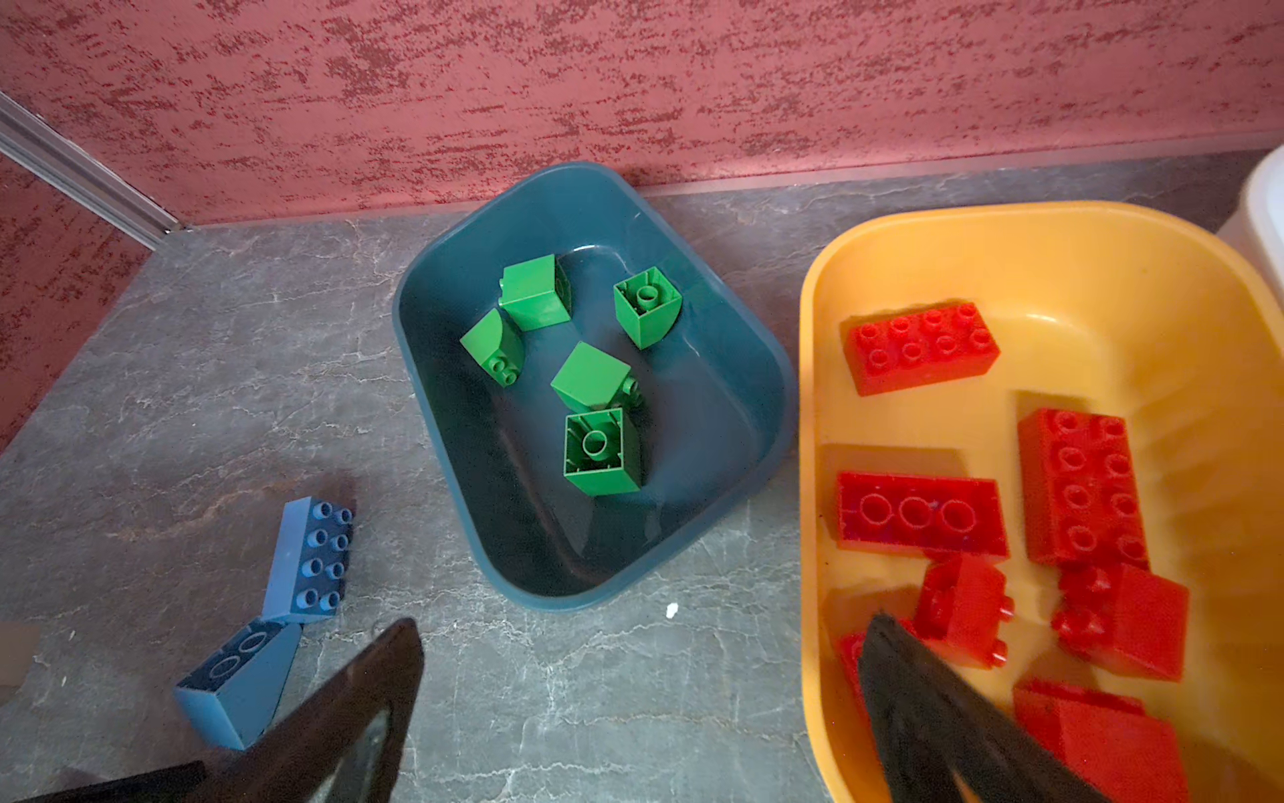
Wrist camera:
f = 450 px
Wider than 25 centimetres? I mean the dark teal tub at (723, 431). No.
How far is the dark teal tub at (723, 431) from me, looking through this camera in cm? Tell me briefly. 25.9 centimetres or so.
